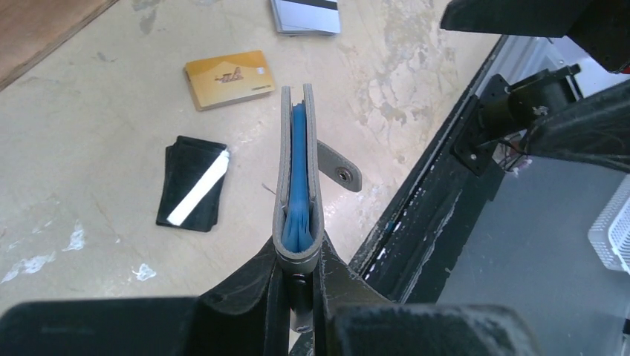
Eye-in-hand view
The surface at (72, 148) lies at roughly 0.315 m from the camera.
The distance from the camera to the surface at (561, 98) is 0.404 m.
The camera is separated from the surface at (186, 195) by 0.336 m.
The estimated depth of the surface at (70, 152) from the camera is 0.314 m.
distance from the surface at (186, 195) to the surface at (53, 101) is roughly 0.158 m
